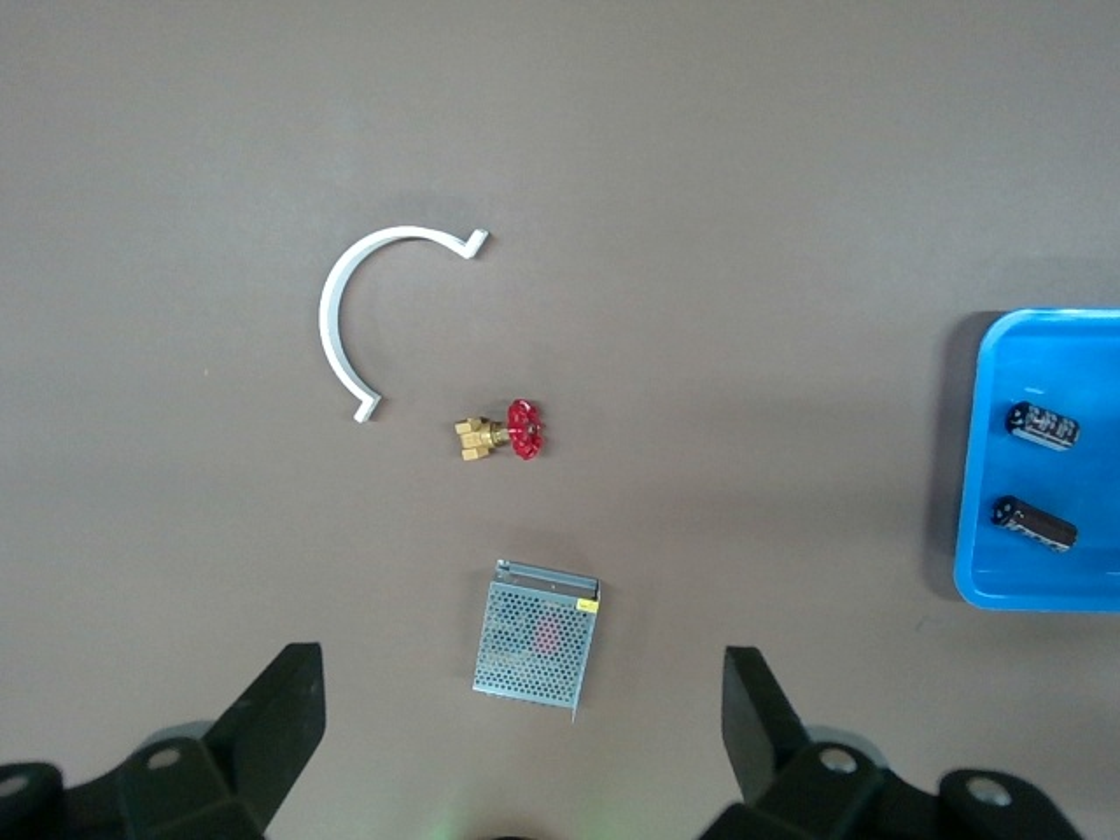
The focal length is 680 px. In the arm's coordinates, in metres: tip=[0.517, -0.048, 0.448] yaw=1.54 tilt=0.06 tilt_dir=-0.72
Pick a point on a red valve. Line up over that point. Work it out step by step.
Red valve: pixel (522, 419)
Going straight down, the gripper lands at: (575, 426)
Error right in the picture ≈ -0.043 m
Error up in the picture ≈ 0.013 m
Picture right, in the arm's axes = (cos(yaw), sin(yaw)) = (cos(1.54), sin(1.54)) = (0.031, 1.000)
Picture up, in the arm's axes = (-sin(yaw), cos(yaw)) = (-1.000, 0.031)
Move = error right · picture right + error up · picture up = -0.043 · (0.031, 1.000) + 0.013 · (-1.000, 0.031) = (-0.014, -0.043) m
Target = tip + move = (0.517, -0.048) + (-0.014, -0.043) = (0.503, -0.091) m
Distance to move = √((-0.014)² + (-0.043)²) = 0.045 m
Lined up to begin with (within 0.02 m)? 0.045 ≥ 0.02, so no
